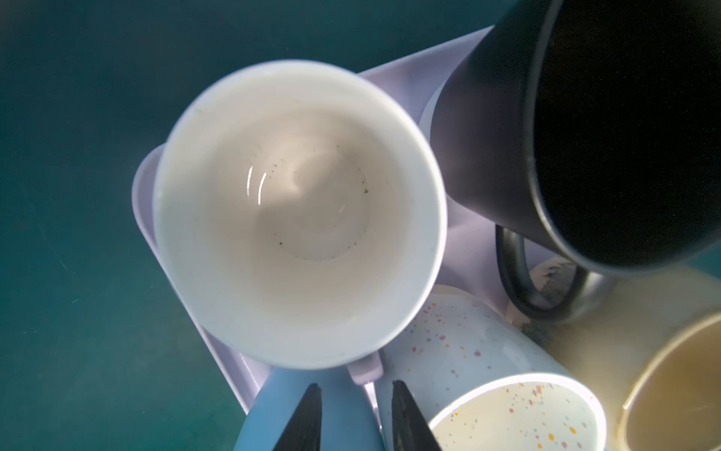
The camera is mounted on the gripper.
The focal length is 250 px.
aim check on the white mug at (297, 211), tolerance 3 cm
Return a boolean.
False

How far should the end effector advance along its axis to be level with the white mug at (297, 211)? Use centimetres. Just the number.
6.8

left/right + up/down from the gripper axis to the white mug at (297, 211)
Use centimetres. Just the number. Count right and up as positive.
[-3.0, 4.4]

